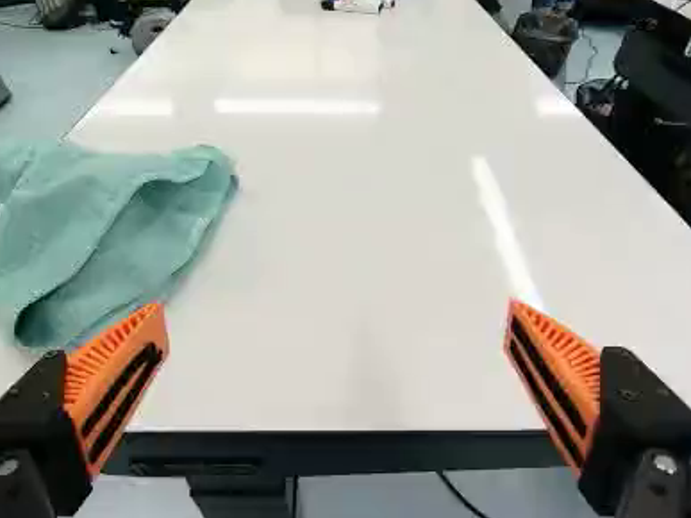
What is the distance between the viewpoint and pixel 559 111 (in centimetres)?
51.5

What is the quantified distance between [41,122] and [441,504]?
231.6 centimetres

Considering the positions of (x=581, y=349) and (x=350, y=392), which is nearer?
(x=581, y=349)

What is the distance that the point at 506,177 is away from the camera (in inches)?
16.35

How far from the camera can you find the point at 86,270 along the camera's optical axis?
0.266 meters

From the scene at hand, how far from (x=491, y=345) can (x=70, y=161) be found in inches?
12.38

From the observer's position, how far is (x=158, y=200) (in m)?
0.321

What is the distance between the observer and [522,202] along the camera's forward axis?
38.7 centimetres

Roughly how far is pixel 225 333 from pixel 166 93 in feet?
1.285

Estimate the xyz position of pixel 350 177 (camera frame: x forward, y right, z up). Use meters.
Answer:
(0.409, 0.005, 0.080)

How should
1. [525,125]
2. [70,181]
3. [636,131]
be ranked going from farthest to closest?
1. [636,131]
2. [525,125]
3. [70,181]

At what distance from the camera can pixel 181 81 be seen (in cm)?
55.5

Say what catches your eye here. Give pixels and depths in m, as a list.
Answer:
- towel [100,245]: 0.275 m

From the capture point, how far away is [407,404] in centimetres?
25.1

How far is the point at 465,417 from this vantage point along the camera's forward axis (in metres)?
0.247

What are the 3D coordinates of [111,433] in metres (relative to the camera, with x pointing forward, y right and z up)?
(0.143, -0.077, -0.057)

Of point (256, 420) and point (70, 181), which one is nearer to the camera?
point (256, 420)

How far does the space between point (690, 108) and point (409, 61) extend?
2.119ft
